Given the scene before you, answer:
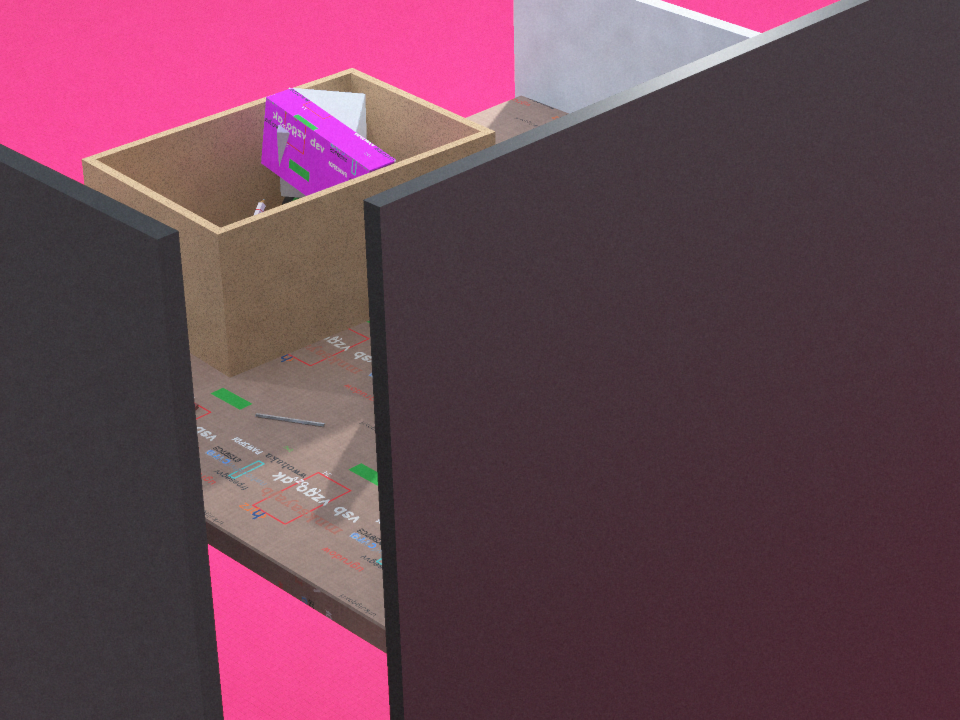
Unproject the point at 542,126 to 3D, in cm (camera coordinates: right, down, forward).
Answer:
(5.4, -20.0, 208.7)

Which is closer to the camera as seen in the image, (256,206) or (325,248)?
(325,248)

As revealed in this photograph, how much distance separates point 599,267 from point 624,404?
0.524 ft

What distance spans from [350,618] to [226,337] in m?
0.460

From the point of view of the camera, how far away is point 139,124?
5.255 metres

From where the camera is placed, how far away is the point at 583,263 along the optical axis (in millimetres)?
2161

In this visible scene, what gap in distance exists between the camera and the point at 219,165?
2809mm

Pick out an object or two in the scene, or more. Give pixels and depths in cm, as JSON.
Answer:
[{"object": "box", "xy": [315, 145], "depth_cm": 270.0}]

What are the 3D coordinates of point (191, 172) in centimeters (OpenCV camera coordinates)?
(-33.0, -21.4, 278.5)

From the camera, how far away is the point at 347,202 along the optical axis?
8.597 feet

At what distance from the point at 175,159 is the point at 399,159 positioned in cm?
27.4

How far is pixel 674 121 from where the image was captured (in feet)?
7.163

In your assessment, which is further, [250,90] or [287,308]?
[250,90]

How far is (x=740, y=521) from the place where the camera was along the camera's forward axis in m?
2.482

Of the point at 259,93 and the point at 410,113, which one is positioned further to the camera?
the point at 259,93

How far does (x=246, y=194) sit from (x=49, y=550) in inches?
32.66

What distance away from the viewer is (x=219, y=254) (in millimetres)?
2528

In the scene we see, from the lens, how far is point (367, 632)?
2214mm
